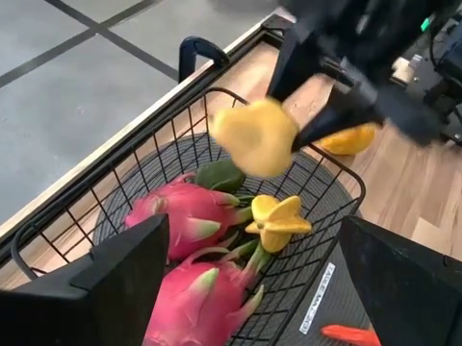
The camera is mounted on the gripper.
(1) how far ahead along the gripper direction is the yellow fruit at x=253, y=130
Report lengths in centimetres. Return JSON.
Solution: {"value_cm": 17}
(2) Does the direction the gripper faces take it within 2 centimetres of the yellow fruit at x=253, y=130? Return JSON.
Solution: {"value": true}
